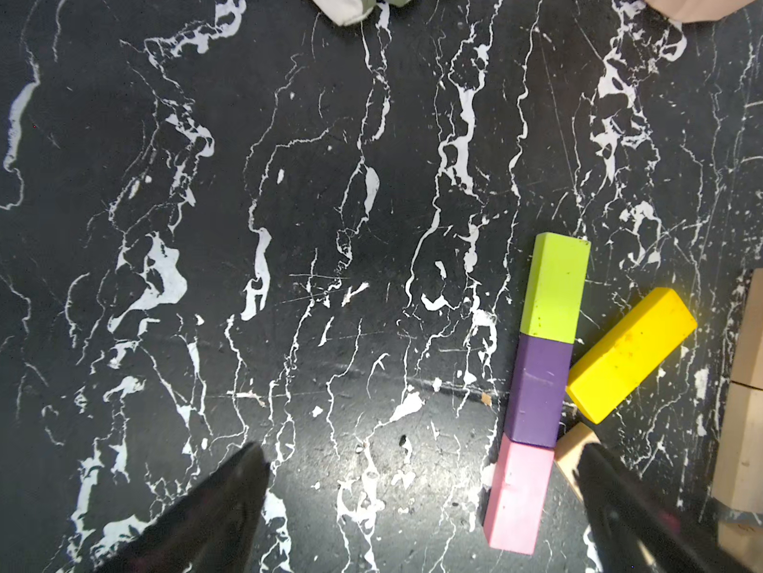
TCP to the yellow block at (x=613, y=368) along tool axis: 9cm
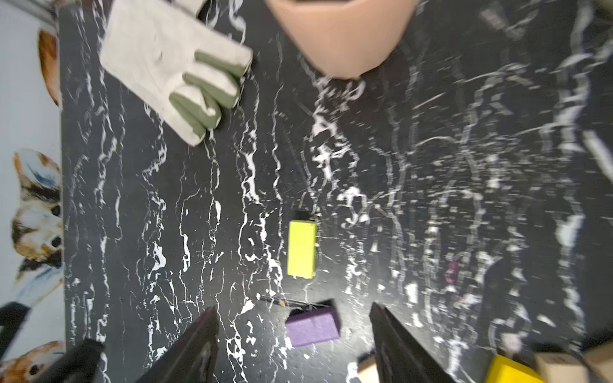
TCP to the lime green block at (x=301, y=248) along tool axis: 13cm
